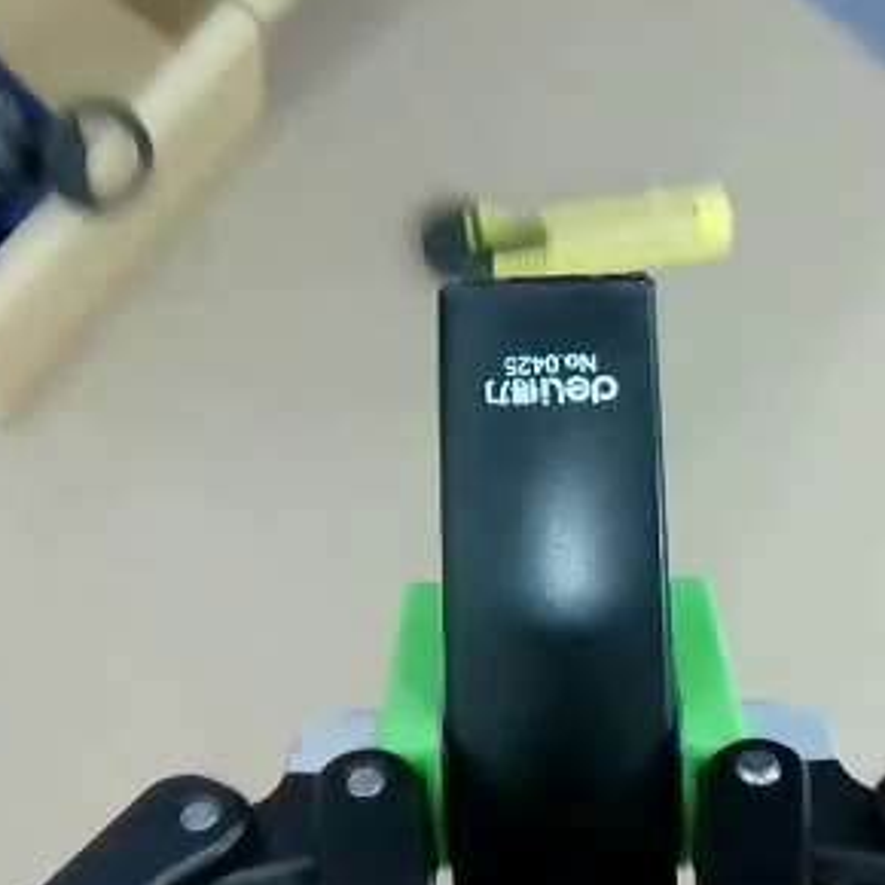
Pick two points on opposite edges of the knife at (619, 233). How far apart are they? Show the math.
Real size ≈ 14.5 cm
Endpoints: (425, 247), (733, 225)
Apparent size = sqrt((733 - 425)^2 + (247 - 225)^2) = 309 px
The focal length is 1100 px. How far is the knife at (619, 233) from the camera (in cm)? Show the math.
Depth = focal length * real size / apparent size = 1100 * 14.5 / 309 = 51.6 cm
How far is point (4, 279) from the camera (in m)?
0.349
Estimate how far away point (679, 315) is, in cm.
50.6
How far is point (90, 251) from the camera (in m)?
0.391
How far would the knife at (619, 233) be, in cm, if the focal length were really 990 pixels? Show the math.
Depth = focal length * real size / apparent size = 990 * 14.5 / 309 = 46.5 cm
